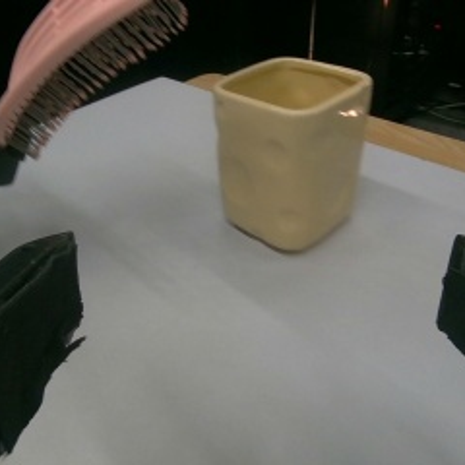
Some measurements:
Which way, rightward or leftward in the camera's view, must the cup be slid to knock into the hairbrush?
leftward
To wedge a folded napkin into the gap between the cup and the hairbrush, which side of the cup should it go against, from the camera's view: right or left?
left
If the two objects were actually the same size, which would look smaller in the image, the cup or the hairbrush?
the cup
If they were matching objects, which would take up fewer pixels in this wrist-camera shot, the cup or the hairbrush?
the cup
